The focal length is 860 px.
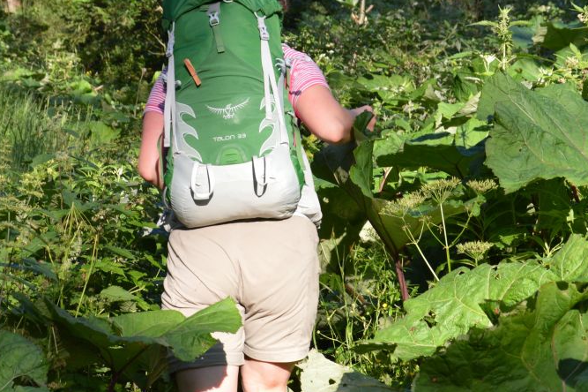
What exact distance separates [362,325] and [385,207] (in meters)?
0.86

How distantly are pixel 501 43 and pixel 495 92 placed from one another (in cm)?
143

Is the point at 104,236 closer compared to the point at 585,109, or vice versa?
the point at 585,109

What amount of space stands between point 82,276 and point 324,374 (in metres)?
1.11

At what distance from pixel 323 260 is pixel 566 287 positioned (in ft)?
4.59

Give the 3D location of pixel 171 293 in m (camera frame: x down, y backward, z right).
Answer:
(0.33, -2.86, -0.41)

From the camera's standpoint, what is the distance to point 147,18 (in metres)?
12.6

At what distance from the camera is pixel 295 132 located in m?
3.00

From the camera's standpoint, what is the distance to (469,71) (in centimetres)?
424

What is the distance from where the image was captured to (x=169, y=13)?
10.2ft

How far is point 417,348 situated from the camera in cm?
270

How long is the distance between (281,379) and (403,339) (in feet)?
1.61

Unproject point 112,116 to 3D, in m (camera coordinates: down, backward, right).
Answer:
(-0.70, -7.53, -1.61)

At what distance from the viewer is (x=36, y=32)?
544 inches

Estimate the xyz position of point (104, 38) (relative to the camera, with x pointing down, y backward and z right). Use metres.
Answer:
(-2.40, -13.00, -2.89)

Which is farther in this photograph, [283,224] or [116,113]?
[116,113]

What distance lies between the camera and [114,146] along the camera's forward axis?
232 inches

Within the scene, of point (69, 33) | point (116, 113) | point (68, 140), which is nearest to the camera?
point (68, 140)

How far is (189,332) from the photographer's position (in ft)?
7.89

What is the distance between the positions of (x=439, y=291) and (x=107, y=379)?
4.09 ft

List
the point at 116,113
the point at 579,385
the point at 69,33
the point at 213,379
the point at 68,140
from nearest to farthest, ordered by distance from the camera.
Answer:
the point at 579,385 → the point at 213,379 → the point at 68,140 → the point at 116,113 → the point at 69,33

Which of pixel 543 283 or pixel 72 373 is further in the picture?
pixel 72 373

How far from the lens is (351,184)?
10.6ft
